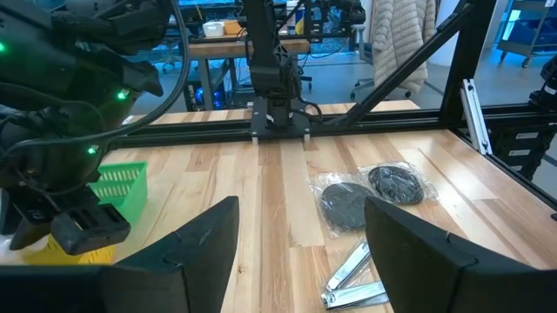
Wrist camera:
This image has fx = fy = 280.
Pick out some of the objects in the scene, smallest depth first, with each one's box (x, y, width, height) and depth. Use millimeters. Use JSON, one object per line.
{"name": "silver nail clipper", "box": [321, 243, 68, 67], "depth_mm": 286}
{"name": "wooden desk", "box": [106, 130, 451, 183], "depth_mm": 334}
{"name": "black round pad", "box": [321, 183, 51, 48], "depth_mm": 396}
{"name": "clear plastic bag", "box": [307, 173, 66, 64], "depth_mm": 408}
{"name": "black round pad", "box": [368, 166, 56, 38], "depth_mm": 417}
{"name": "clear plastic bag", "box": [359, 162, 79, 43], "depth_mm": 421}
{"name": "wooden desk", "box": [190, 39, 120, 71], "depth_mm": 1771}
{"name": "white plastic container", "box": [203, 22, 22, 15], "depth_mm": 1995}
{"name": "gray utility cart", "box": [498, 0, 59, 68], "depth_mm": 3695}

